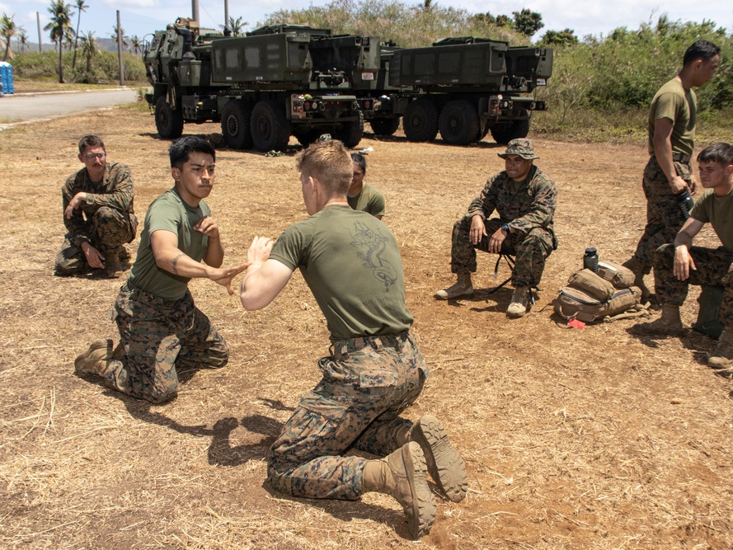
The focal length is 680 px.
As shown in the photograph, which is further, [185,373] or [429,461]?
[185,373]

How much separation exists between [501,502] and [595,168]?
11229 mm

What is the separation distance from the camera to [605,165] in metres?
13.5

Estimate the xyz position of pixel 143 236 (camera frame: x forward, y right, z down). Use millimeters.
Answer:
(3858, -1253, -218)

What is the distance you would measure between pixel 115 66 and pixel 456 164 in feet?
222

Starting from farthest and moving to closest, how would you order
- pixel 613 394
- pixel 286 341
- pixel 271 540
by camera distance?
pixel 286 341
pixel 613 394
pixel 271 540

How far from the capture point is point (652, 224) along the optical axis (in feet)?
18.0

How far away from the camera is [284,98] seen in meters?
14.2

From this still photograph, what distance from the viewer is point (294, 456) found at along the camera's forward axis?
286 cm

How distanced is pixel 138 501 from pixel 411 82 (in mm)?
15966

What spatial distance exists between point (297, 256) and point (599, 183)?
9549mm

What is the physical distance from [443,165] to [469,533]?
11.2 meters

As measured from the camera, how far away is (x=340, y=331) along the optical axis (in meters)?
2.85

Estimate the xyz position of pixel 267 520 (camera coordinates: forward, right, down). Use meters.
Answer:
(2.82, -0.41, 1.02)

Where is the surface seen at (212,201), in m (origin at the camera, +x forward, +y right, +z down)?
(9.17, -2.07, -0.98)

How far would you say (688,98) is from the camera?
5.24 m

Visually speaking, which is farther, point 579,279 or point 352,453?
point 579,279

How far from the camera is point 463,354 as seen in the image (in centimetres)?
458

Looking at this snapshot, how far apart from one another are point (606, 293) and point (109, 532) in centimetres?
372

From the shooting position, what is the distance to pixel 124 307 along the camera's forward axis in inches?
153

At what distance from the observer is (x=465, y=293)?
5722mm

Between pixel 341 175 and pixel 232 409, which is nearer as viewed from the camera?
pixel 341 175

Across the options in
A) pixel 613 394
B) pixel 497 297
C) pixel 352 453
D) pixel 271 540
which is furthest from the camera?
pixel 497 297
